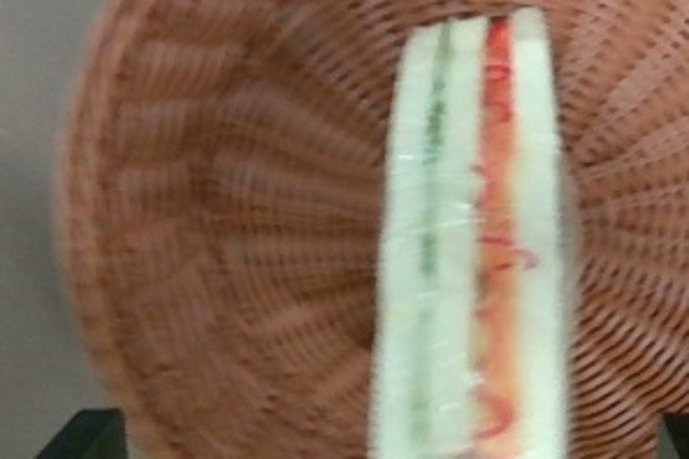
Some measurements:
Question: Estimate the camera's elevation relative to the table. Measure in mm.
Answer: approx. 330 millimetres

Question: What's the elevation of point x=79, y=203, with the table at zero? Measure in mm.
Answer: approx. 52 millimetres

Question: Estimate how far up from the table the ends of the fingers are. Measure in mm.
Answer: approx. 184 millimetres

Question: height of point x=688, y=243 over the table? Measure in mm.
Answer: approx. 17 millimetres

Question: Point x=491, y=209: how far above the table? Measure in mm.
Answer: approx. 84 millimetres

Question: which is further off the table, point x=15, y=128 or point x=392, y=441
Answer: point x=392, y=441

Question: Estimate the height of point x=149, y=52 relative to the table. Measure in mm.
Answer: approx. 43 millimetres

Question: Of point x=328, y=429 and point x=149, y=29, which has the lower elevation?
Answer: point x=328, y=429

